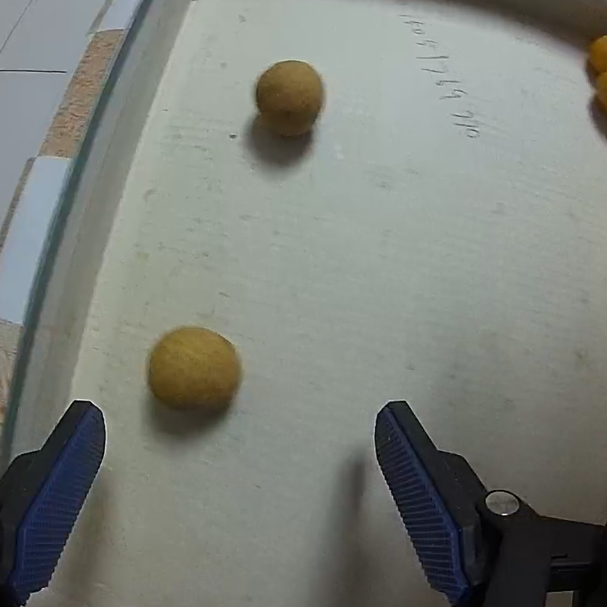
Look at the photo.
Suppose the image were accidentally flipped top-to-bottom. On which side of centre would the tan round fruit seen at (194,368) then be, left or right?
Left
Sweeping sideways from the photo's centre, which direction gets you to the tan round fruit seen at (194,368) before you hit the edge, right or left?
Left
